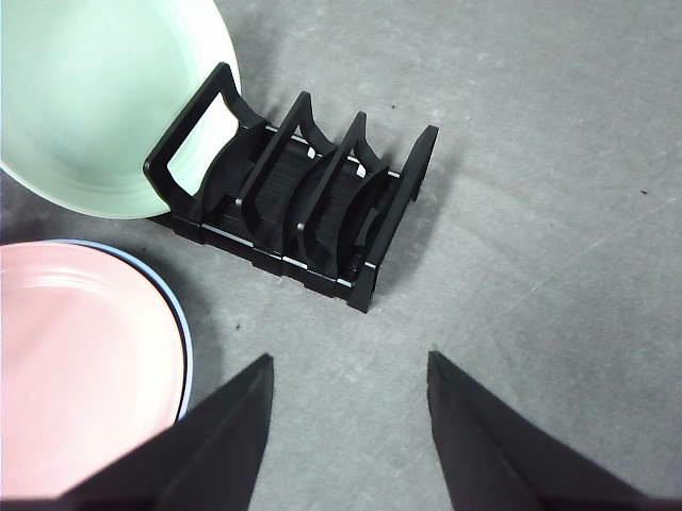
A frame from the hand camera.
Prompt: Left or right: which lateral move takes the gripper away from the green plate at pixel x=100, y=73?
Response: Right

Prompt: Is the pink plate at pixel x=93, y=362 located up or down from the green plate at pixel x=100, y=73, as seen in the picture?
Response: Down

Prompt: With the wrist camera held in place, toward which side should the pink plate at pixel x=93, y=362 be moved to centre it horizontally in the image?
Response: Right

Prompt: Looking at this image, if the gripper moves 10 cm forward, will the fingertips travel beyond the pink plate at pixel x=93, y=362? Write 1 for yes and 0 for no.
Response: 0

